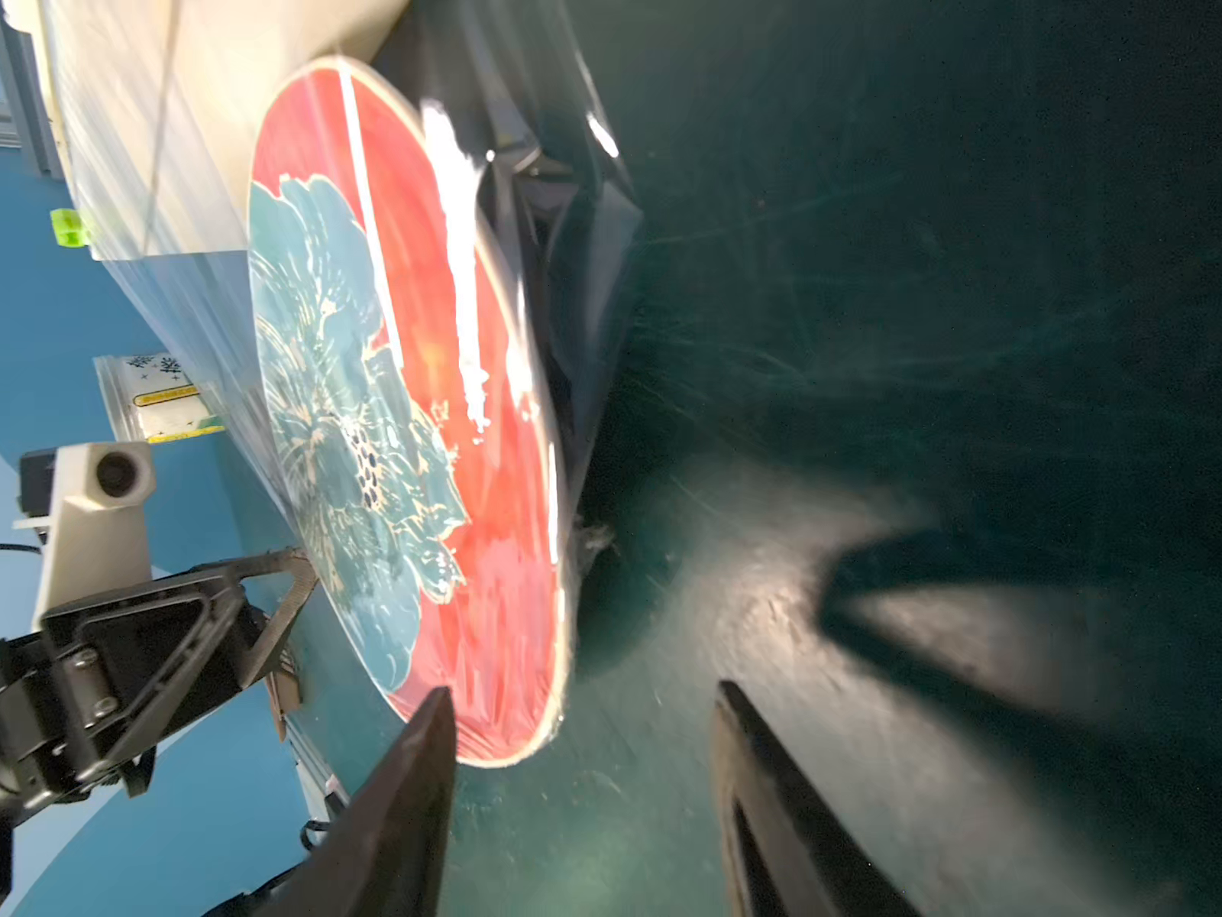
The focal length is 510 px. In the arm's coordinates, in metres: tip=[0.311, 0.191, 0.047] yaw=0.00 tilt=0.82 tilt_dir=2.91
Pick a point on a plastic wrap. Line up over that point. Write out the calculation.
Plastic wrap: pixel (391, 144)
Going straight down, the gripper lands at: (684, 643)
Error right in the picture ~ -0.062 m
Error up in the picture ~ 0.101 m
Picture right, in the arm's axes = (cos(yaw), sin(yaw)) = (cos(0.00), sin(0.00)) = (1.000, 0.000)
Picture up, in the arm's axes = (-sin(yaw), cos(yaw)) = (0.000, 1.000)
Move = error right * picture right + error up * picture up = -0.062 * (1.000, 0.000) + 0.101 * (0.000, 1.000) = (-0.062, 0.101) m
Goal = tip + move = (0.311, 0.191) + (-0.062, 0.101) = (0.249, 0.292) m
Distance to move = sqrt((-0.062)**2 + 0.101**2) = 0.119 m
Lined up before moving (within 0.02 m)? 0.119 >= 0.02, so no
